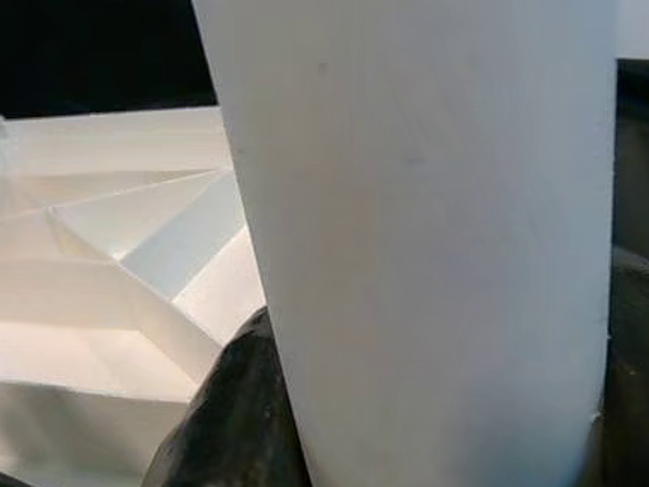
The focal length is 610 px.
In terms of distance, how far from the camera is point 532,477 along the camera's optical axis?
0.200ft

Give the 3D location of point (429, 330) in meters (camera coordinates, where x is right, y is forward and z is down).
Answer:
(0.010, 0.055, 0.008)

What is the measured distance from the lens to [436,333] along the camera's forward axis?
5.5cm

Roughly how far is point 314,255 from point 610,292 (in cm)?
3.6

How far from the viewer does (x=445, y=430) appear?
58 millimetres

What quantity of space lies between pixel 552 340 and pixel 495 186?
0.66 inches

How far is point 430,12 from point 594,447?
0.048 m

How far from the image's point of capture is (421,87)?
50 mm

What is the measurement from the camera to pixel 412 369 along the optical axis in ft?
0.183

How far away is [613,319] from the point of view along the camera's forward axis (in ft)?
0.210

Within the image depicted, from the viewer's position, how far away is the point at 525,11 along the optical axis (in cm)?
4.9

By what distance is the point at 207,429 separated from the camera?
0.203 feet

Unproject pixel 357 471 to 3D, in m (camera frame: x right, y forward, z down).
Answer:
(0.004, 0.063, 0.023)

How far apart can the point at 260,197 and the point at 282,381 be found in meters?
0.021

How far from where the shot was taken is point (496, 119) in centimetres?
5.1

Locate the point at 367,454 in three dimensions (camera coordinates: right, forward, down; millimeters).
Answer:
(4, 61, 21)

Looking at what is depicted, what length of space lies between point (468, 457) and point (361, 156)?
0.102 feet
